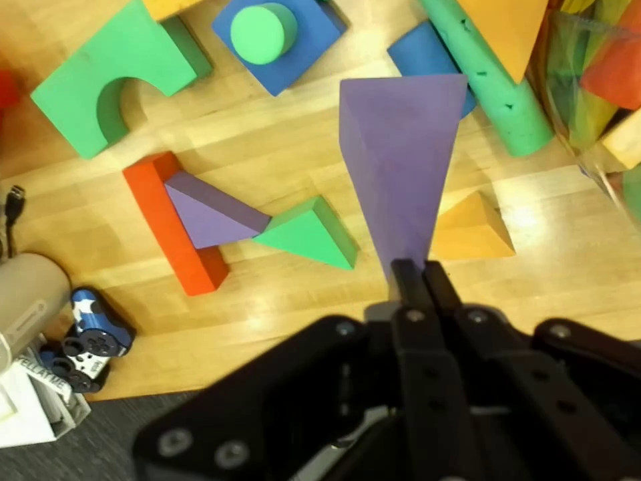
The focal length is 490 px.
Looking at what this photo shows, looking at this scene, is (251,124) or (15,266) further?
(15,266)

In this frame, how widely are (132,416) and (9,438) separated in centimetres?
181.4

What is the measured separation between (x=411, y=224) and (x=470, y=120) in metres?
0.289

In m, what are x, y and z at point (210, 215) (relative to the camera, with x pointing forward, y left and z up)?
(0.470, 0.105, 0.024)

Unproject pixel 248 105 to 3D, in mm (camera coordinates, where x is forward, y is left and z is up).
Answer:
(450, 66, 124)

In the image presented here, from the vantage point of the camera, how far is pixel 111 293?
596 mm

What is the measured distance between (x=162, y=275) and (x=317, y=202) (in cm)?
21.9

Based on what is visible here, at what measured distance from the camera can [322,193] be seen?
1.561ft

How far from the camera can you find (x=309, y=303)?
545mm

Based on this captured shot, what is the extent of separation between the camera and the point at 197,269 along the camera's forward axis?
1.654 ft

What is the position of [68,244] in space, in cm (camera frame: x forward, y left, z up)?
(57.4, 29.2, -0.5)

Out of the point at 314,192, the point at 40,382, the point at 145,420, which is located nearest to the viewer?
the point at 314,192

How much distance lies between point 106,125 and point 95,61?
0.062 meters

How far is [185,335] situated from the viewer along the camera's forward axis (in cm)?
60.7

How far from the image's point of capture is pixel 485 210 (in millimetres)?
407

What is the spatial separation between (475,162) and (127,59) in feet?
1.029

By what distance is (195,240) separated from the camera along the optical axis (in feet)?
1.599

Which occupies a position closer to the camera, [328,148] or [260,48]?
[260,48]

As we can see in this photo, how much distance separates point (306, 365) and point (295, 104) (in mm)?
369

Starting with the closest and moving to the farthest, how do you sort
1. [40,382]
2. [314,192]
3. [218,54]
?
[218,54]
[314,192]
[40,382]

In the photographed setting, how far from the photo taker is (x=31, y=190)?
549 millimetres

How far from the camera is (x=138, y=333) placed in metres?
0.620
